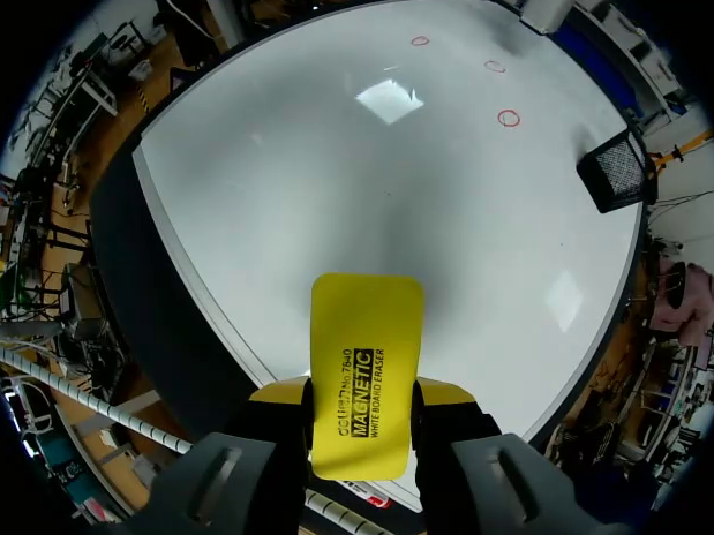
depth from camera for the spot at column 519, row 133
About 19.3 cm

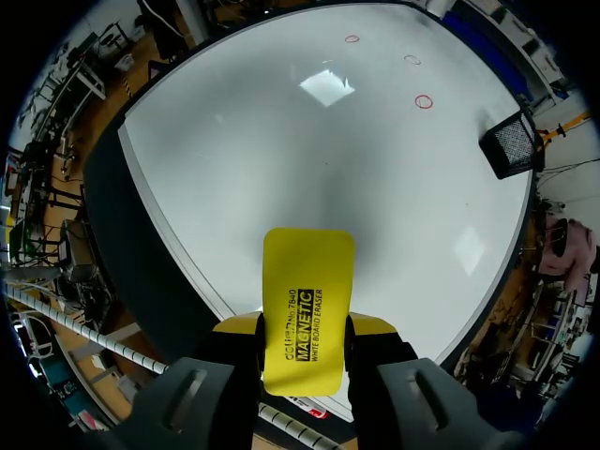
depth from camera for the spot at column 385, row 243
About 17.7 cm

